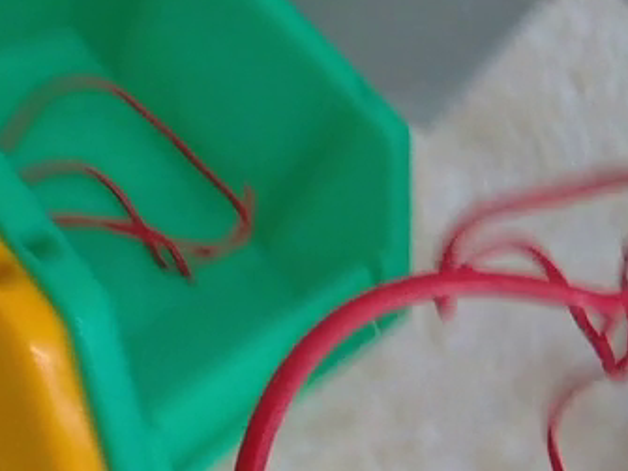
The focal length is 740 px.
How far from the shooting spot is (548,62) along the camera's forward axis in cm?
43.4

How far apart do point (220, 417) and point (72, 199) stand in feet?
0.336

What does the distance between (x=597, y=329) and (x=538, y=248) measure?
0.042m

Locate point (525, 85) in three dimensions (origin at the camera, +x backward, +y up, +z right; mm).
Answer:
(-413, 77, 110)

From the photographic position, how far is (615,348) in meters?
0.329

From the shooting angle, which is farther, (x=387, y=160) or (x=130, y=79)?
(x=130, y=79)

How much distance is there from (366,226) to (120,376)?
0.105m

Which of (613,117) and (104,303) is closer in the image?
(104,303)

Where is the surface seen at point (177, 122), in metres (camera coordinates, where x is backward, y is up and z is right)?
(-0.272, 0.041, -0.051)

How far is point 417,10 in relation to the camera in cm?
30.3

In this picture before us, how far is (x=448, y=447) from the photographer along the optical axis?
263 mm

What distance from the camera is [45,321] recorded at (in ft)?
0.460

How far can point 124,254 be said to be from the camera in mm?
245

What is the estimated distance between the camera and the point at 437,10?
303 millimetres

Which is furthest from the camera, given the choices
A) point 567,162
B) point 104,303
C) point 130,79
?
point 567,162

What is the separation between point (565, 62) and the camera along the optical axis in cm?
44.2

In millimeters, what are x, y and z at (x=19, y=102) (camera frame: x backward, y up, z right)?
(-259, 48, -106)

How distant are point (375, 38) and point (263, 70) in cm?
8.8

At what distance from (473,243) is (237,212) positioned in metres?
0.111

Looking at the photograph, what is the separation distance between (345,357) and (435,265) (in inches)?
3.47

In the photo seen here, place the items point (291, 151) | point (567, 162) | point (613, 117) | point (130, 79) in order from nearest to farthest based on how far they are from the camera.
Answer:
1. point (291, 151)
2. point (130, 79)
3. point (567, 162)
4. point (613, 117)

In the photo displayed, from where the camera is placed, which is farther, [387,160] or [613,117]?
[613,117]

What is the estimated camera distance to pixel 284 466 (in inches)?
9.09
